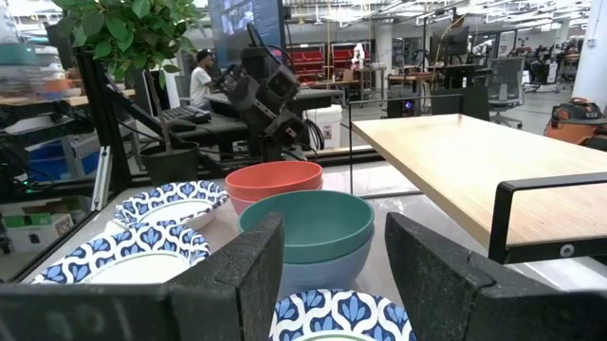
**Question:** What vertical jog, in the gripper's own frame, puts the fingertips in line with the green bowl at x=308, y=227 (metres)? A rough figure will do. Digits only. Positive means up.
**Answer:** -0.16

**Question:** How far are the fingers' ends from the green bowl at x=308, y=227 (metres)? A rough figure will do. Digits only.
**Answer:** 0.30

